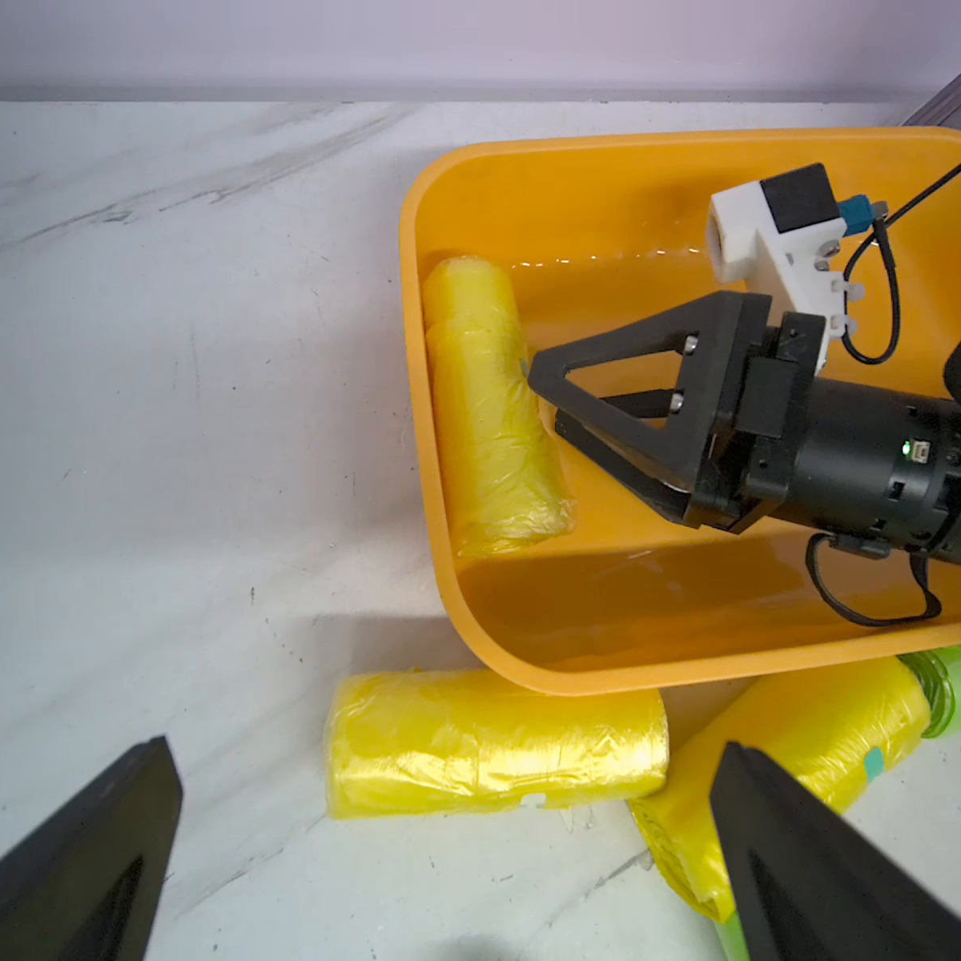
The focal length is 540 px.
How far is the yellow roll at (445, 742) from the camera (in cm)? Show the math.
True size ~ 13.6 cm
Opposite edges: (325, 747), (667, 733)
Apparent size = sqrt((667 - 325)**2 + (747 - 733)**2) = 342 px
Depth = focal length * true size / apparent size = 540 * 13.6 / 342 = 21.5 cm
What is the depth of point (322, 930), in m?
0.226
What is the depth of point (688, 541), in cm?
28.6
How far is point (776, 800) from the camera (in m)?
0.080
